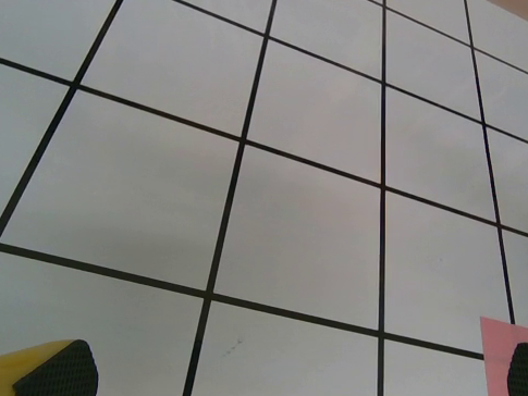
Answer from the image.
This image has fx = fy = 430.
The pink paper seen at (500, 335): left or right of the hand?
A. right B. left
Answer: A.
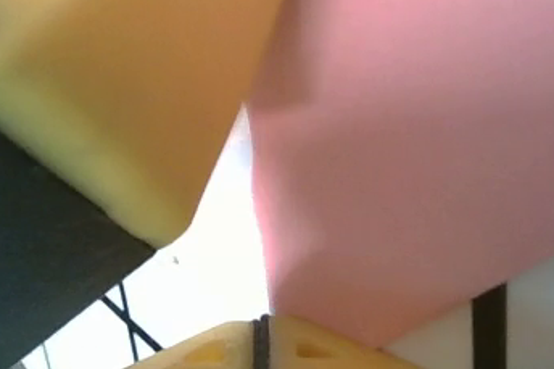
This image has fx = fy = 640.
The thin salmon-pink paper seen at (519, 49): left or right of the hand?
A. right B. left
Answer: A.
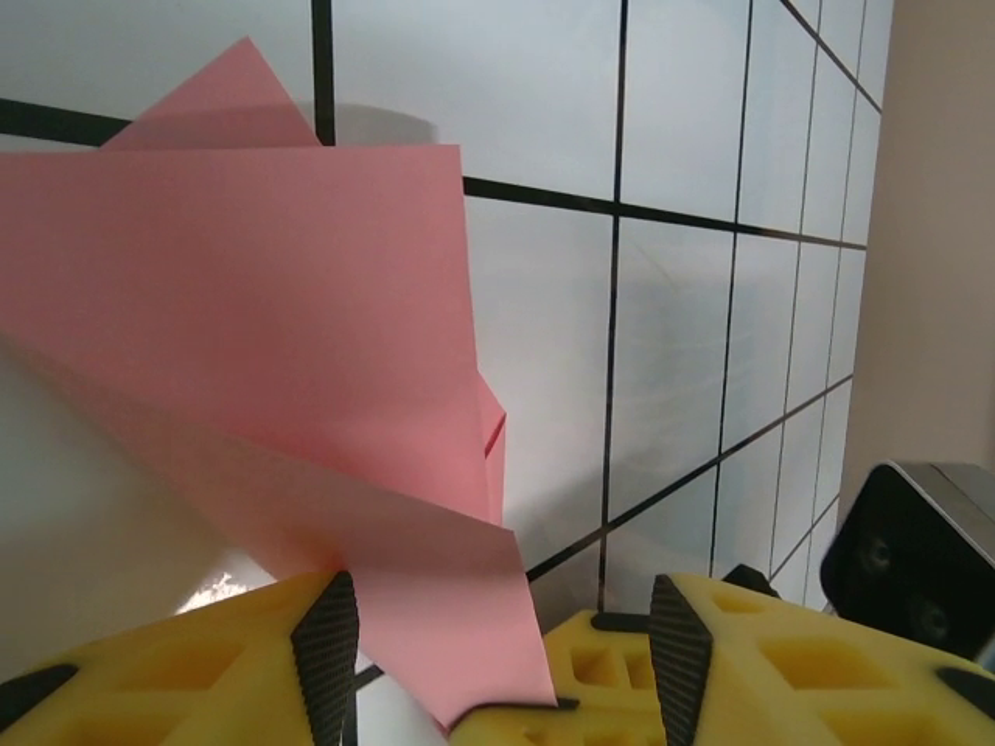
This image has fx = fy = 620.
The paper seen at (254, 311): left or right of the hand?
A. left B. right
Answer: A.
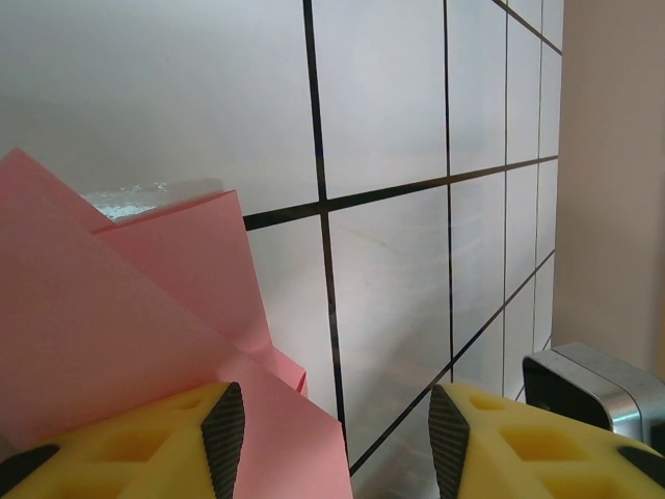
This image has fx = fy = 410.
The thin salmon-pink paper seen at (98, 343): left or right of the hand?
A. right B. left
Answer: B.
